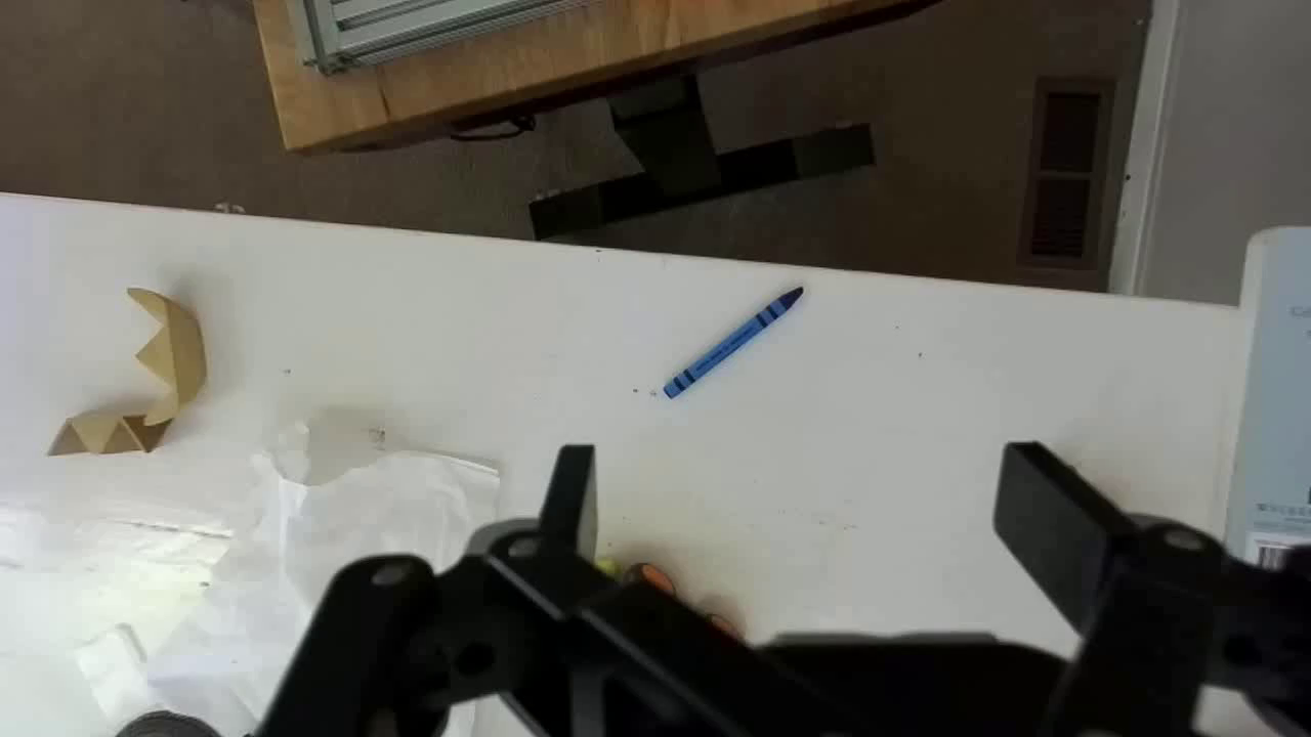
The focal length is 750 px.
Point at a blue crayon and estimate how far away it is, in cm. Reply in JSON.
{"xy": [771, 313], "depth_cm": 37.6}
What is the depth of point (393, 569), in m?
0.106
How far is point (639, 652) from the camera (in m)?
0.085
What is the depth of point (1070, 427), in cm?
36.3
